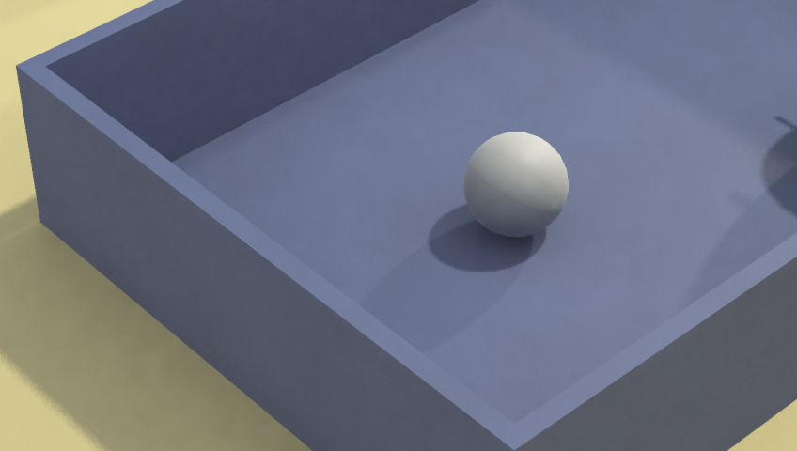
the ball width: 1.5 inches.
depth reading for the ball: 29.8 inches.
